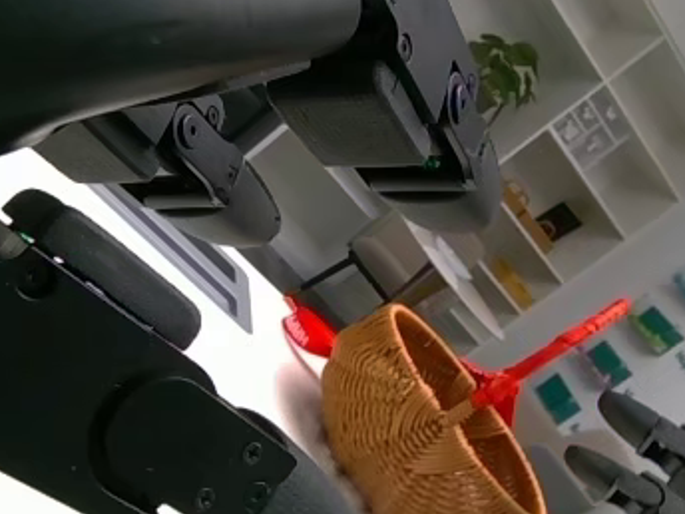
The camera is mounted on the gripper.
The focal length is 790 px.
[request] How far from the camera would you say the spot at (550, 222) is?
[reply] around 4.21m
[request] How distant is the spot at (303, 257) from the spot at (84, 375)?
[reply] around 4.09m
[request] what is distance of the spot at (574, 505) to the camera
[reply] around 2.76m
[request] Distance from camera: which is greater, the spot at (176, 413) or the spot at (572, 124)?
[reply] the spot at (572, 124)
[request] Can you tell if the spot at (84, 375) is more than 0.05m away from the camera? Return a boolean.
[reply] true
